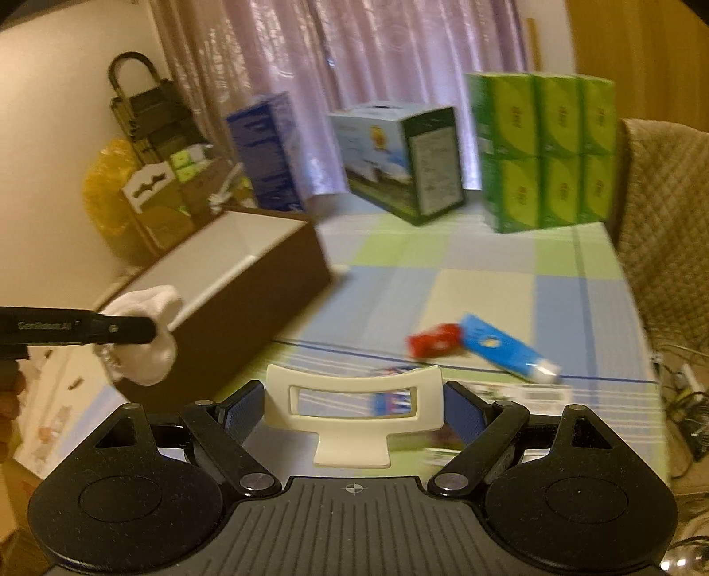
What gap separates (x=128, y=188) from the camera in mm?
1239

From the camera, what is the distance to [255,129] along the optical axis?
527 mm

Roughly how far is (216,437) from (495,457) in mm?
66

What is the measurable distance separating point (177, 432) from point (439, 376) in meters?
0.100

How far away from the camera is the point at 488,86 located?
36.2cm

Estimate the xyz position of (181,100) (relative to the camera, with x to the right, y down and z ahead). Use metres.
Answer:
(-1.099, -1.312, 1.612)

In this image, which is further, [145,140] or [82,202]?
[145,140]

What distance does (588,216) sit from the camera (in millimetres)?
472

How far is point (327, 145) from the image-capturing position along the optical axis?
1.567m

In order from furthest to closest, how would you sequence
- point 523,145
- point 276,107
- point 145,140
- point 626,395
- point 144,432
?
point 145,140, point 276,107, point 523,145, point 626,395, point 144,432

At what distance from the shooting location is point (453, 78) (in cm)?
111.6

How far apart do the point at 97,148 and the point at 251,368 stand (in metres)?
1.737

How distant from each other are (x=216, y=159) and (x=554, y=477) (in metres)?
1.609

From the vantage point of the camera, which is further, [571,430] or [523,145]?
[523,145]

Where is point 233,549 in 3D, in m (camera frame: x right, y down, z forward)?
(-0.018, 0.038, 0.039)

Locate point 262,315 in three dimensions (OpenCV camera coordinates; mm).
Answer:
(-120, 12, 429)

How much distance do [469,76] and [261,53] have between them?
4.670ft

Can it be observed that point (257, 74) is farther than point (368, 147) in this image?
Yes

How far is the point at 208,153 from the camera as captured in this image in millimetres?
1375

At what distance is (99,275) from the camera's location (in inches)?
55.41

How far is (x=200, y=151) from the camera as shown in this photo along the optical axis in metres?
1.371

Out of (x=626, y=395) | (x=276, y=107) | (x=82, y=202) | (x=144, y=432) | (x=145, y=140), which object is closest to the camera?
(x=144, y=432)

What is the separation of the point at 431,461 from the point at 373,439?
162 mm
